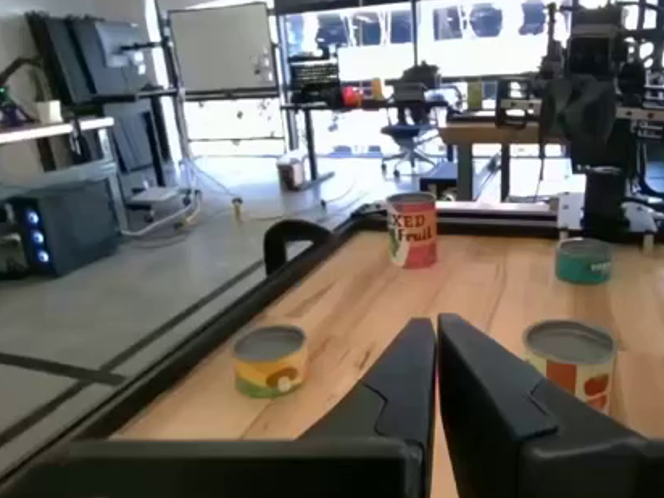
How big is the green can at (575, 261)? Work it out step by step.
Actual size ≈ 5.9 cm
Opposite edges: (556, 261), (611, 261)
Size in pixels = 611 - 556 = 55 px
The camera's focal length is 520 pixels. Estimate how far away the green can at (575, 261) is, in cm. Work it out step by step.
Distance = focal length * actual size / size in pixels = 520 * 5.9 / 55 = 55.8 cm
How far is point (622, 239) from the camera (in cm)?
70.3
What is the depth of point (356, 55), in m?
4.564
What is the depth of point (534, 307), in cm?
54.7
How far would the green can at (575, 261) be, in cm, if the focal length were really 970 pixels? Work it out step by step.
Distance = focal length * actual size / size in pixels = 970 * 5.9 / 55 = 104.1 cm
